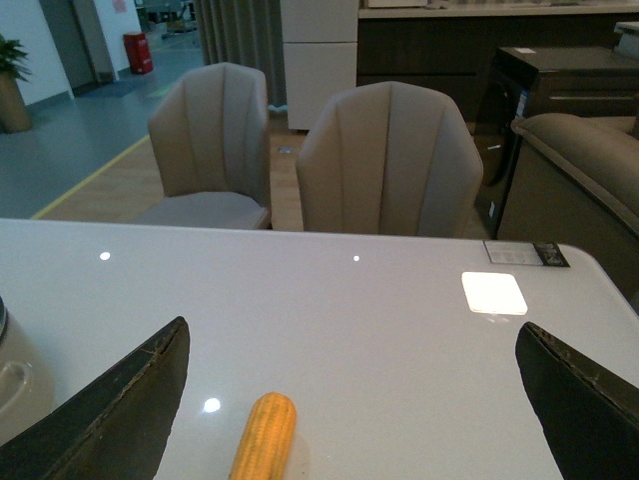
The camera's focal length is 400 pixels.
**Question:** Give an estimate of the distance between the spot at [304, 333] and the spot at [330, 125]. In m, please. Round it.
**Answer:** 0.59 m

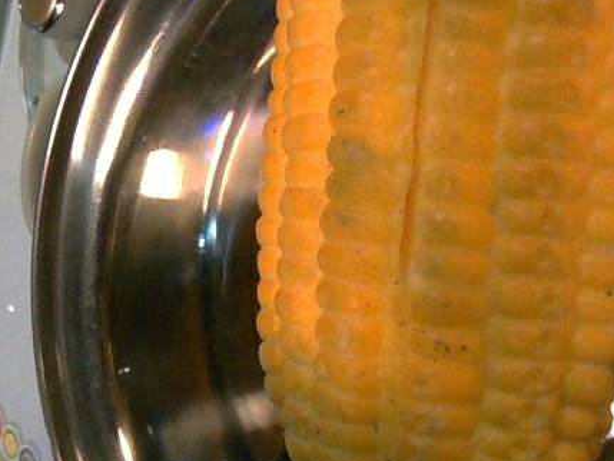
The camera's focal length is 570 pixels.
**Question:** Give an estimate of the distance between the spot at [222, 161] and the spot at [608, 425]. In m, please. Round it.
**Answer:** 0.15 m

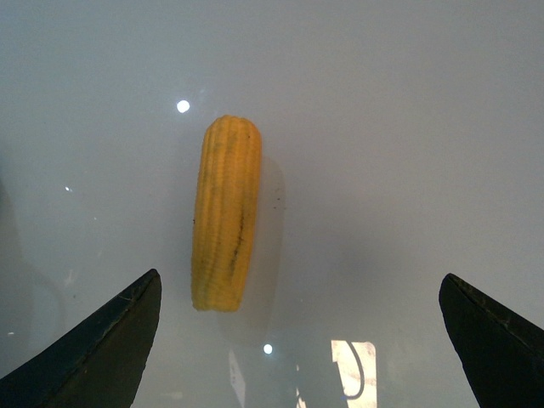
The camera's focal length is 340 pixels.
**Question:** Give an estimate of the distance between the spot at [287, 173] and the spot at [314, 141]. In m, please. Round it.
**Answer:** 0.04 m

